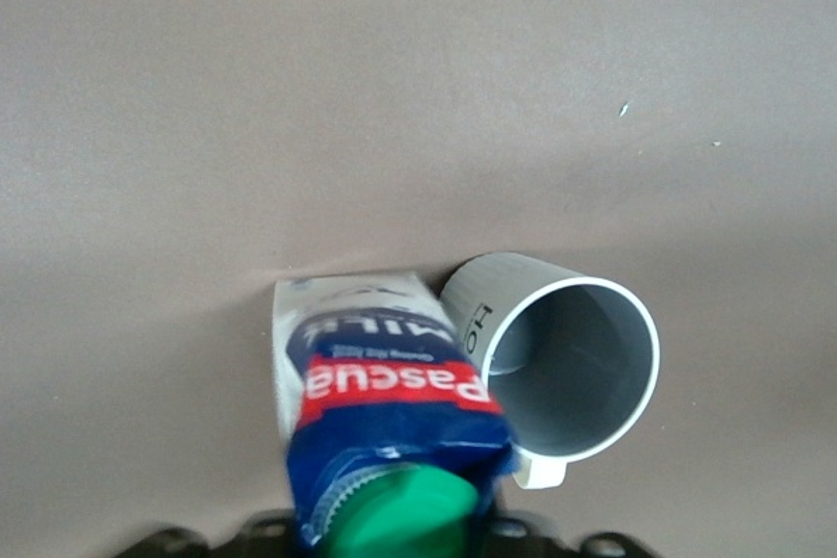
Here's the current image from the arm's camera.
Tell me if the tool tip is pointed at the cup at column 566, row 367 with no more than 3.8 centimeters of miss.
No
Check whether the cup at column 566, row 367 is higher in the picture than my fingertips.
Yes
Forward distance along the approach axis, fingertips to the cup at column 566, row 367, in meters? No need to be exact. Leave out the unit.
0.13
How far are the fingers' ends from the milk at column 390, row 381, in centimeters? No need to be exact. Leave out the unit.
5
